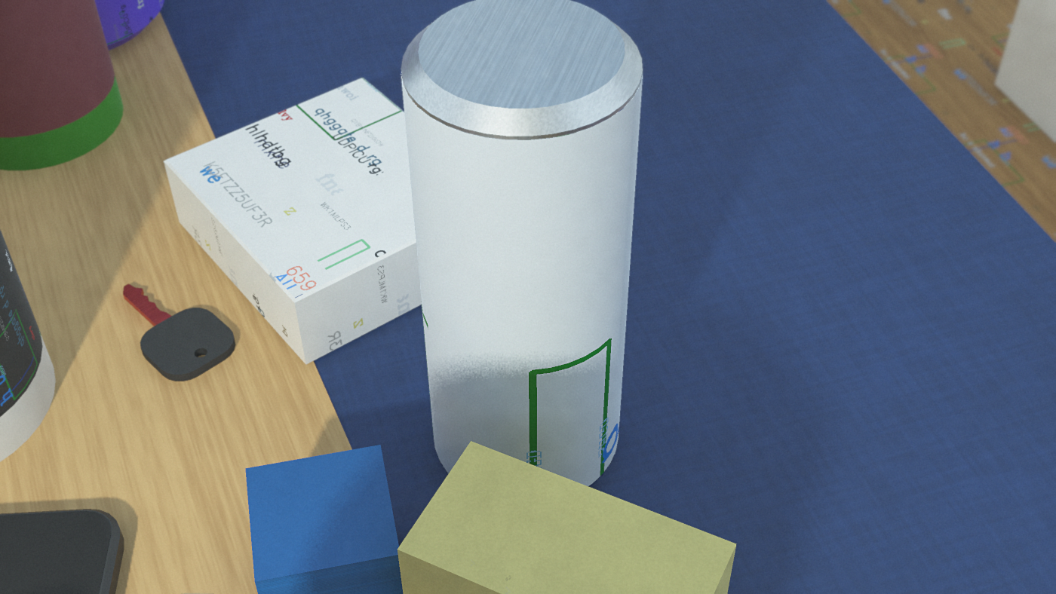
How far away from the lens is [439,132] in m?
0.269

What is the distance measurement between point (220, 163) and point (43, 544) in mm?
140

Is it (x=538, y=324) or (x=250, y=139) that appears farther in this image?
(x=250, y=139)

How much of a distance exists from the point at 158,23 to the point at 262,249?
190 mm

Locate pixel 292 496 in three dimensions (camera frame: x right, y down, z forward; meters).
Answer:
(-0.058, 0.049, 0.315)

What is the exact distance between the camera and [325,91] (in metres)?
0.498

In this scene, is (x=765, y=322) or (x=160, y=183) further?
(x=160, y=183)

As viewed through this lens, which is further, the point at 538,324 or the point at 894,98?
the point at 894,98

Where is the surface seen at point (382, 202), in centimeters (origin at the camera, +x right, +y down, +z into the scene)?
(-4.6, -3.0, 40.5)

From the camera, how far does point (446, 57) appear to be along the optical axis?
276 millimetres

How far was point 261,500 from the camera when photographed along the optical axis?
31.4 centimetres

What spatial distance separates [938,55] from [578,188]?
6.626 ft

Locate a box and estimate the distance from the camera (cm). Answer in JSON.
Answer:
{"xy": [310, 215], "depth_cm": 40.1}

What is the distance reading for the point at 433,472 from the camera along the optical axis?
364 millimetres

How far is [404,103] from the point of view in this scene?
281 mm

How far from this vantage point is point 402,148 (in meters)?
0.425

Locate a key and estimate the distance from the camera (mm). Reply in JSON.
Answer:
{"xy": [181, 338], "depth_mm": 397}

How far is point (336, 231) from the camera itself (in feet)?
1.298

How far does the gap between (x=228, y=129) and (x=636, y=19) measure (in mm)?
175
